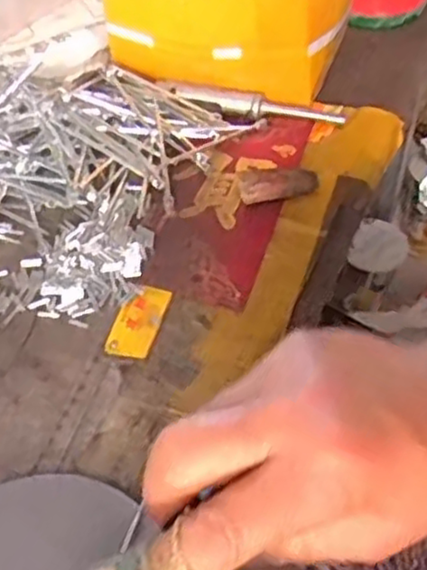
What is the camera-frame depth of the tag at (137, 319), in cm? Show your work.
Edge pixels: (153, 287), (121, 359)
Real size parallel to the image plane ≈ 4.3 cm
Size in pixels = √((153 - 121)² + (359 - 287)²) = 79 px
Focal length ≈ 700 px
Distance from the camera = focal length · real size / size in pixels = 700 · 4.3 / 79 = 38.1 cm
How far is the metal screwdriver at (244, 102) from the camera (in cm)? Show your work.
Edge pixels: (170, 90), (349, 118)
Real size parallel to the image plane ≈ 12.6 cm
Size in pixels = √((349 - 170)² + (118 - 90)²) = 181 px
Distance from the camera = focal length · real size / size in pixels = 700 · 12.6 / 181 = 48.7 cm
